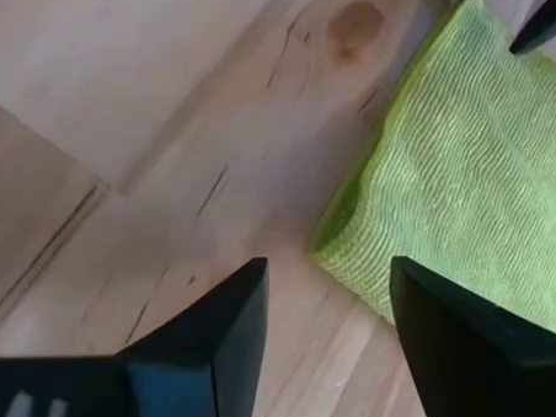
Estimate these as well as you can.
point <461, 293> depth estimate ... 0.08 m
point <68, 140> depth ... 0.10 m
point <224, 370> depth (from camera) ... 0.06 m
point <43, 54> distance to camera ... 0.10 m
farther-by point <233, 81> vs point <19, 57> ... 0.02 m
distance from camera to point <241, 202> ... 0.12 m
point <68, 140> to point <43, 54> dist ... 0.02 m
